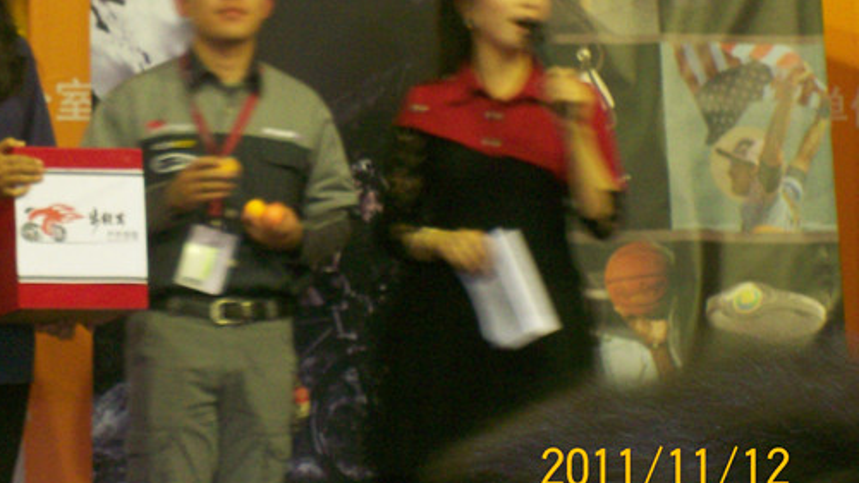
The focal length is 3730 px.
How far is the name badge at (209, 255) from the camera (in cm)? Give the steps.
Edge pixels: (216, 227), (196, 291)
True span ~ 12.5 cm
Span in pixels = sqrt((216 - 196)**2 + (291 - 227)**2) = 67 px
Distance from the camera = focal length * true span / span in pixels = 3730 * 12.5 / 67 = 695.9 cm
